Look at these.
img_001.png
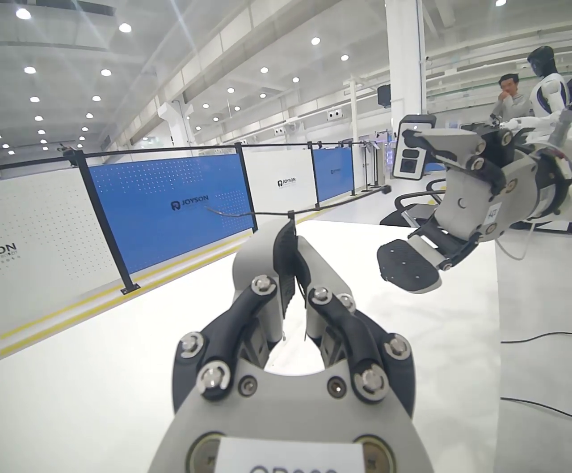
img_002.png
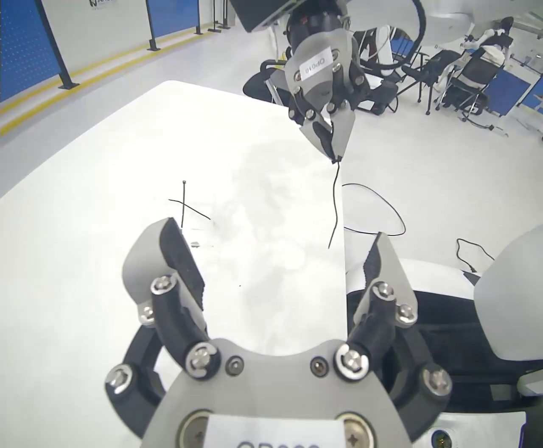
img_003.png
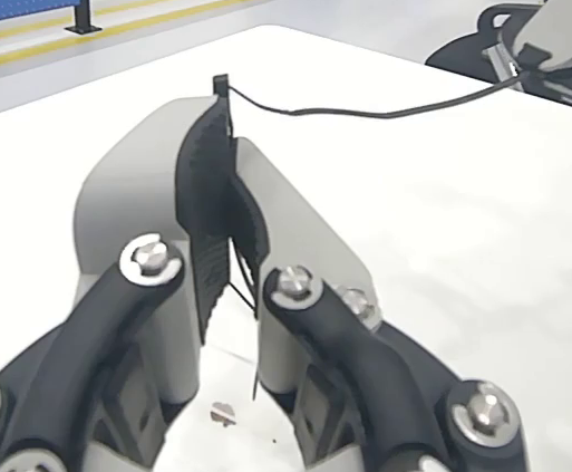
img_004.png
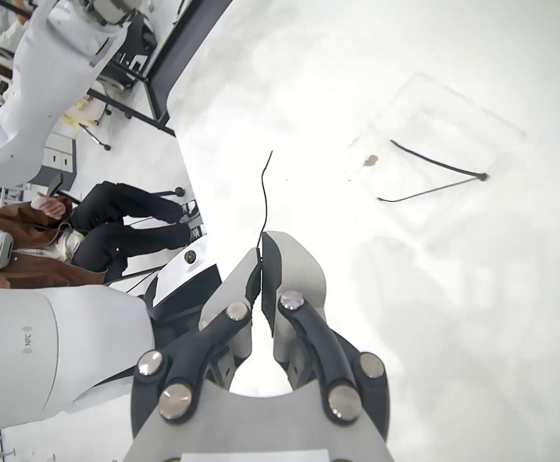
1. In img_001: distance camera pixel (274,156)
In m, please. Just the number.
2.79
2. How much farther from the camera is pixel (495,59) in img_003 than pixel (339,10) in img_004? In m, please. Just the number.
0.77
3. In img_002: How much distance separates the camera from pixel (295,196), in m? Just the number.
0.41
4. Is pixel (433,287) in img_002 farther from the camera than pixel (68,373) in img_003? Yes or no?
Yes
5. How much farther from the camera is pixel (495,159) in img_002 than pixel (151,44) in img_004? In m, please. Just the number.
0.50
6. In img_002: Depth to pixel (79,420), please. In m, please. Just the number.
0.17
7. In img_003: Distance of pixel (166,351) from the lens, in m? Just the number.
0.10
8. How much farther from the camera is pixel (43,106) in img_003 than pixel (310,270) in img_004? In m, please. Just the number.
0.39
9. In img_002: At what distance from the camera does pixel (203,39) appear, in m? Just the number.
3.11
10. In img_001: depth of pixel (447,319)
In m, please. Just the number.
0.29
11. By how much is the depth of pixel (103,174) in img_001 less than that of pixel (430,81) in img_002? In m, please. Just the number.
0.97
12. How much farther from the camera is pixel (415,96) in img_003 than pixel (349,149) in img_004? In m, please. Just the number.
0.36
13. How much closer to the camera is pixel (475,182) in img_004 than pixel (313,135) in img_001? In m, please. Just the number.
6.85
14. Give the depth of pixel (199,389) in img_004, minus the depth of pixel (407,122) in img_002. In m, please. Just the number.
-2.22
